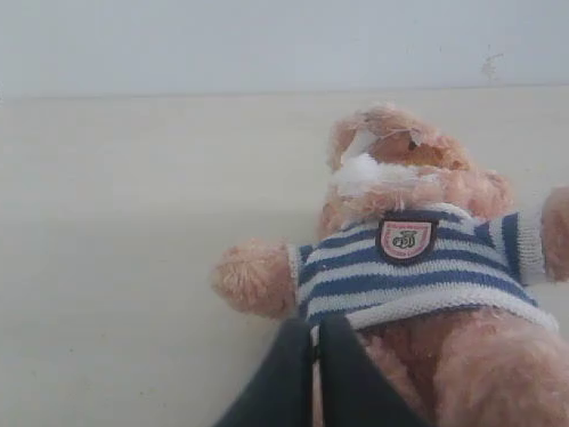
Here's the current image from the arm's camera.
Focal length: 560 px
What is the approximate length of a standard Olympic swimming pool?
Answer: 50 metres
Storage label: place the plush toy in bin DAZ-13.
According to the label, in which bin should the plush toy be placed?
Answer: The plush toy should be placed in bin DAZ-13.
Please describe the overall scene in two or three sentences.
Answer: A fluffy, pinkish plush toy wearing a knitted top lies on a plain, pale surface, towards the right side of the view. Dark gripper fingers extend into the view from the bottom edge. The rest of the surface is largely empty, with a pale wall or panel behind it.
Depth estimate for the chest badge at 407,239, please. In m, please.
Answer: 0.288
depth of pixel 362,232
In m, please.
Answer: 0.305
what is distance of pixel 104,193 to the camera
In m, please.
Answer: 0.518
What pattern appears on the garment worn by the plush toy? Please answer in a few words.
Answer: Horizontal blue and white stripes
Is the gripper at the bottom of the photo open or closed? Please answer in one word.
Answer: Closed
